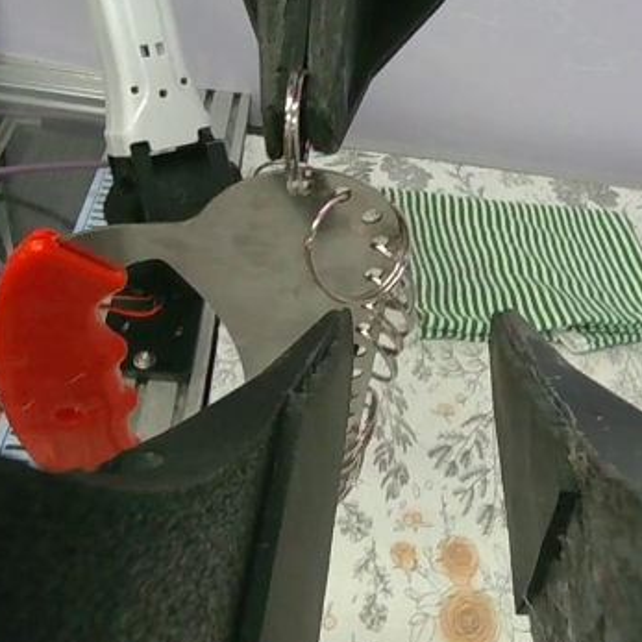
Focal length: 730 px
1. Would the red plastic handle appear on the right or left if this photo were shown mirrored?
right
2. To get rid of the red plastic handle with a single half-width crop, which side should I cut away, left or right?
left
